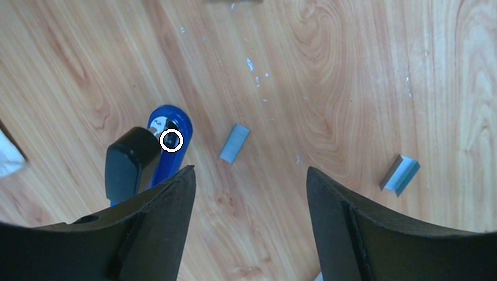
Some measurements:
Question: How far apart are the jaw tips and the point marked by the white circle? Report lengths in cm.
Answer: About 8.4 centimetres.

